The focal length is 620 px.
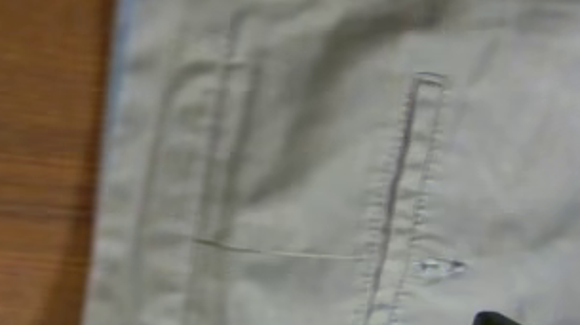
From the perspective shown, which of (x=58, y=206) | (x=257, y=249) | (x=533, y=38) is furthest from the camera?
(x=533, y=38)

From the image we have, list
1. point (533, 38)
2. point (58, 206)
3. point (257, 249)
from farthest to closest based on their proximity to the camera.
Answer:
point (533, 38) → point (257, 249) → point (58, 206)

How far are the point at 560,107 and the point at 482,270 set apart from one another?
3.09 inches

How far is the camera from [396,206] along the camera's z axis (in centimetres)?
25.3

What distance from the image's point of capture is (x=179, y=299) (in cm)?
23.2

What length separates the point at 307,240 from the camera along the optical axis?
9.55 inches

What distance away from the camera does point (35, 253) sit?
0.702ft

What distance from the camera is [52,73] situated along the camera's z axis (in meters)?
0.21

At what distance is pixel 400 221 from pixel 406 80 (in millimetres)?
55

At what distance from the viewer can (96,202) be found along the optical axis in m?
0.22

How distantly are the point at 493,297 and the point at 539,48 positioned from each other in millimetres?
106

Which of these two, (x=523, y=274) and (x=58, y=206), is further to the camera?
(x=523, y=274)

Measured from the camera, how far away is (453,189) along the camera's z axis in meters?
0.26

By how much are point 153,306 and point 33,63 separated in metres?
0.10

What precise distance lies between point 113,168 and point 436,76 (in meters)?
0.13

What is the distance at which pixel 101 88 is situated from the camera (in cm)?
21.8

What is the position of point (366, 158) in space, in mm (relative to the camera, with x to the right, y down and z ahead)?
(28, -2, 248)

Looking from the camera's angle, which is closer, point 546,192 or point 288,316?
point 288,316

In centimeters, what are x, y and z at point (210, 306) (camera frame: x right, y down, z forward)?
(-3.1, 5.5, 23.6)

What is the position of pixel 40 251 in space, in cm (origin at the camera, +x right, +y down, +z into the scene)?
(-9.0, 3.3, 21.4)

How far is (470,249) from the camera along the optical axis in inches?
10.69

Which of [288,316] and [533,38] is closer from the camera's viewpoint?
[288,316]

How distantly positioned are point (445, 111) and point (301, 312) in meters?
0.10
